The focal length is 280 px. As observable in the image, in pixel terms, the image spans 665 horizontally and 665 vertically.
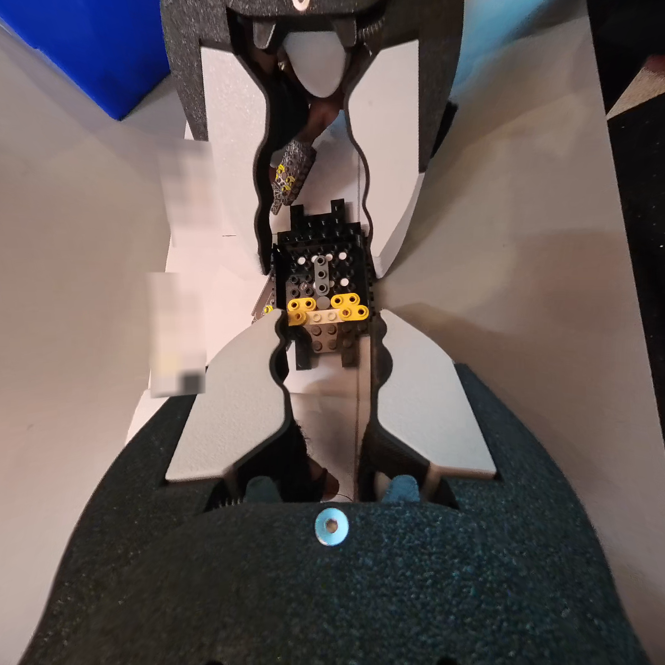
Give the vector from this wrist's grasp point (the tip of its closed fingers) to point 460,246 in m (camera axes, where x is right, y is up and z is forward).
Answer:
(0.074, 0.041, 0.016)

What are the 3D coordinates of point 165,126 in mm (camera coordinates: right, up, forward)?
(-122, 150, 203)

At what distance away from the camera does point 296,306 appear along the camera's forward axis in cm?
15.4

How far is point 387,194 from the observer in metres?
0.123

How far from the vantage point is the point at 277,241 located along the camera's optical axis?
17.3 cm

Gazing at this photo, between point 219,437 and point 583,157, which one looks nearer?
point 219,437

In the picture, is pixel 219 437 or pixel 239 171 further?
pixel 239 171

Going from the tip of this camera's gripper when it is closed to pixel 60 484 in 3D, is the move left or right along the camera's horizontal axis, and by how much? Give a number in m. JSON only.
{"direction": "left", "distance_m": 0.154}

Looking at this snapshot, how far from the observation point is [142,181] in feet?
0.642

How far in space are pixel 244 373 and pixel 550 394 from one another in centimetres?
14.6

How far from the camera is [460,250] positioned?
15.9cm

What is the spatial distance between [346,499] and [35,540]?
173 millimetres

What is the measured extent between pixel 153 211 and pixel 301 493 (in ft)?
0.658

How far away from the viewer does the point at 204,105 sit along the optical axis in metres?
0.112

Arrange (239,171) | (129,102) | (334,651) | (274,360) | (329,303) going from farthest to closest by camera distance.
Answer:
1. (129,102)
2. (329,303)
3. (239,171)
4. (274,360)
5. (334,651)

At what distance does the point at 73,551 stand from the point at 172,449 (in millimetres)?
22

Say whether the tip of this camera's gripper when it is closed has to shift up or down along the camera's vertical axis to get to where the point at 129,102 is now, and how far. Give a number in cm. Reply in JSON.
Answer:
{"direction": "up", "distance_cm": 16.1}

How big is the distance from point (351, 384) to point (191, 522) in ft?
0.349

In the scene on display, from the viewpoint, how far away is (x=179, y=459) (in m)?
0.065

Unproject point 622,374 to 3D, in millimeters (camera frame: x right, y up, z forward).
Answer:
(142, -21, 137)

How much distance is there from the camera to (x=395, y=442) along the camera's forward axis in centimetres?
6.8

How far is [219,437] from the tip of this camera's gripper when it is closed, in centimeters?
8.7

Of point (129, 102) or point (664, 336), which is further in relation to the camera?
point (129, 102)

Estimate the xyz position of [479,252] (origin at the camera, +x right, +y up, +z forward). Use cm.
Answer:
(8.3, 4.5, 15.8)

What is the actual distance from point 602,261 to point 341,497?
0.185 m

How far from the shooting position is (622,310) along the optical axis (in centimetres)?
14.3

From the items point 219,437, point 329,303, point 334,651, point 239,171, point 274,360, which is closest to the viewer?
point 334,651
